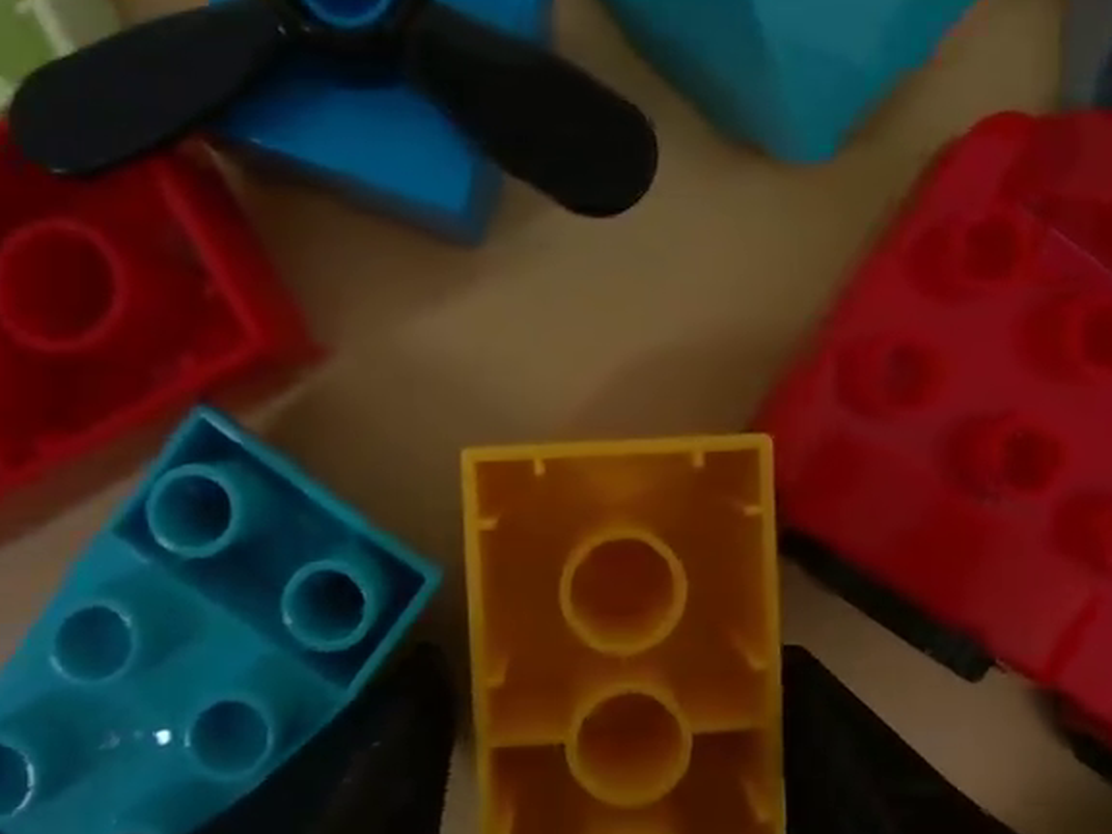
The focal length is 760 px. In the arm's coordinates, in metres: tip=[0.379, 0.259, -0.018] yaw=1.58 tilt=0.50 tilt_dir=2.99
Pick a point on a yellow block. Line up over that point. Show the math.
Yellow block: at (624, 504)
Where the gripper would land: (607, 688)
Offset right in the picture ≈ 0.001 m
Offset up in the picture ≈ 0.024 m
Picture right, in the arm's axes = (cos(yaw), sin(yaw)) = (cos(1.58), sin(1.58)) = (-0.009, 1.000)
Picture up, in the arm's axes = (-sin(yaw), cos(yaw)) = (-1.000, -0.009)
Move = offset right × picture right + offset up × picture up = 0.001 × (-0.009, 1.000) + 0.024 × (-1.000, -0.009) = (-0.024, 0.001) m
New position = tip + move = (0.379, 0.259) + (-0.024, 0.001) = (0.355, 0.260) m
Length of the move = √((-0.024)² + 0.001²) = 0.024 m
Lined up before the move (within 0.02 m)? 0.024 ≥ 0.02, so no
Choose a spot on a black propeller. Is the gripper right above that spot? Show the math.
Black propeller: at (531, 107)
Where the gripper would land: (607, 688)
Offset right in the picture ≈ -0.008 m
Offset up in the picture ≈ 0.064 m
Picture right, in the arm's axes = (cos(yaw), sin(yaw)) = (cos(1.58), sin(1.58)) = (-0.009, 1.000)
Picture up, in the arm's axes = (-sin(yaw), cos(yaw)) = (-1.000, -0.009)
Move = offset right × picture right + offset up × picture up = -0.008 × (-0.009, 1.000) + 0.064 × (-1.000, -0.009) = (-0.064, -0.009) m
New position = tip + move = (0.379, 0.259) + (-0.064, -0.009) = (0.315, 0.250) m
Length of the move = √((-0.064)² + (-0.009)²) = 0.065 m
Lined up (within 0.02 m)? 0.065 ≥ 0.02, so no
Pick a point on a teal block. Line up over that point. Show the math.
Teal block: at (192, 620)
Where the gripper would land: (607, 688)
Offset right in the picture ≈ -0.044 m
Offset up in the picture ≈ 0.012 m
Picture right, in the arm's axes = (cos(yaw), sin(yaw)) = (cos(1.58), sin(1.58)) = (-0.009, 1.000)
Picture up, in the arm's axes = (-sin(yaw), cos(yaw)) = (-1.000, -0.009)
Move = offset right × picture right + offset up × picture up = -0.044 × (-0.009, 1.000) + 0.012 × (-1.000, -0.009) = (-0.012, -0.044) m
New position = tip + move = (0.379, 0.259) + (-0.012, -0.044) = (0.367, 0.215) m
Length of the move = √((-0.012)² + (-0.044)²) = 0.046 m
Lined up before the move (within 0.02 m)? 0.046 ≥ 0.02, so no
